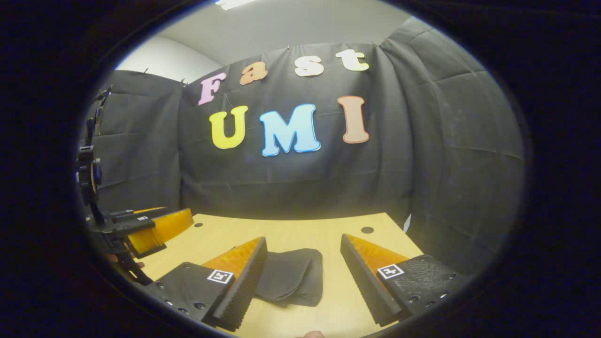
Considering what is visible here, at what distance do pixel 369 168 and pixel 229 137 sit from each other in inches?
32.79

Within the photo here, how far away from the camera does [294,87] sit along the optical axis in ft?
2.401

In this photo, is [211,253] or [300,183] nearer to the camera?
[211,253]

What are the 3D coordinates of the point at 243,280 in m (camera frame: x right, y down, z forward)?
(-0.035, 0.075, 0.065)

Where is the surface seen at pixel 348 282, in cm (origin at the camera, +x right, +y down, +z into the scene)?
(11.6, 30.5, 26.2)

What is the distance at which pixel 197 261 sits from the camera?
325 millimetres

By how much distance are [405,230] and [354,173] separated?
54.5 cm

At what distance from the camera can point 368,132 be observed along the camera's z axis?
70.2 cm

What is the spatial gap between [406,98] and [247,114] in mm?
939

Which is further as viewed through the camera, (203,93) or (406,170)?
(203,93)

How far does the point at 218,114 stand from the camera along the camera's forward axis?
82.6 cm

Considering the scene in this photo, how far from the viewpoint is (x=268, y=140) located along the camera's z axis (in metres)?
0.777

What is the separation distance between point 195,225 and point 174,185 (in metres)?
0.622

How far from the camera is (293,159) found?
2.502 ft

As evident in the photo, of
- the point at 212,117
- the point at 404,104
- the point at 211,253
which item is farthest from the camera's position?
the point at 212,117

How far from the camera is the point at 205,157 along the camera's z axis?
865 mm

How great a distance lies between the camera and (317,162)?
0.736 m

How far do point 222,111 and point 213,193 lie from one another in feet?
2.029

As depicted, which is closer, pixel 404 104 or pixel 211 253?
pixel 211 253

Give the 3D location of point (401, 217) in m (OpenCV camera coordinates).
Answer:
(0.606, 0.300, 0.723)

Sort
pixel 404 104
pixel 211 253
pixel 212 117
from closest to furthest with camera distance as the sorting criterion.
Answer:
1. pixel 211 253
2. pixel 404 104
3. pixel 212 117

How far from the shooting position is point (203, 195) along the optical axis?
2.937ft

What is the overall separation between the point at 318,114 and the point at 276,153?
318 mm
